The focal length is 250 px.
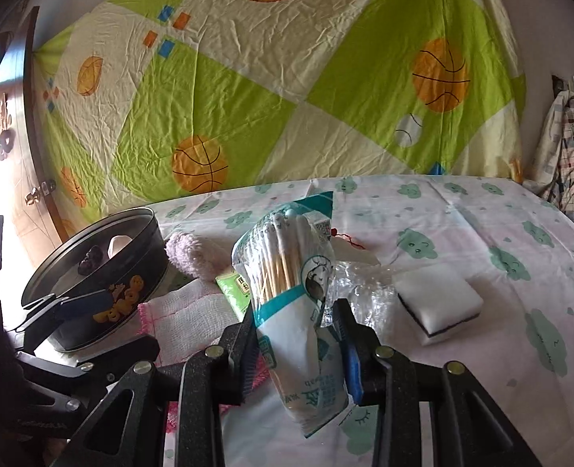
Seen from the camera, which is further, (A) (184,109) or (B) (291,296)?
(A) (184,109)

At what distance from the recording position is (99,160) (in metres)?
0.534

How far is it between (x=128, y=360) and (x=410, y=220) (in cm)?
33.1

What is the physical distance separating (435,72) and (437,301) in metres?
0.447

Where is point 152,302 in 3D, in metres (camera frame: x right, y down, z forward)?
(-0.120, 0.059, 0.186)

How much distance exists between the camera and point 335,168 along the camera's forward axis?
495 millimetres

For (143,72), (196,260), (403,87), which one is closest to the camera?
(196,260)

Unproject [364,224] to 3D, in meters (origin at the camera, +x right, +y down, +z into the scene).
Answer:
(0.101, -0.012, 0.309)

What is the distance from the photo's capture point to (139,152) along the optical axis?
20.03 inches

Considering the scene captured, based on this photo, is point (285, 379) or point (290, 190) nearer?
point (285, 379)

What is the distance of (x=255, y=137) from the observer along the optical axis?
46.9 centimetres

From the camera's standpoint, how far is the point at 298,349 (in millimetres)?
80

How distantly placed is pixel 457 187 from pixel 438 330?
360mm

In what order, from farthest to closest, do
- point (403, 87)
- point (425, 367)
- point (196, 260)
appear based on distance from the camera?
point (403, 87), point (196, 260), point (425, 367)

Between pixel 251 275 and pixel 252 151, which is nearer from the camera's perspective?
pixel 251 275

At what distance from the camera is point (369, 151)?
458 millimetres

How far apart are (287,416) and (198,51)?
1.890 ft

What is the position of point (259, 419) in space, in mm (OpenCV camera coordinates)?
(-19, 115, 119)

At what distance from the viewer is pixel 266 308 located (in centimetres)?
9.3

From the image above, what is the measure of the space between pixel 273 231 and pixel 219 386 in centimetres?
6.6

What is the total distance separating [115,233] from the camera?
385 mm

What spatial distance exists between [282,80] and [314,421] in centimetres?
48.4

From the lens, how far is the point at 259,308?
9.6 cm
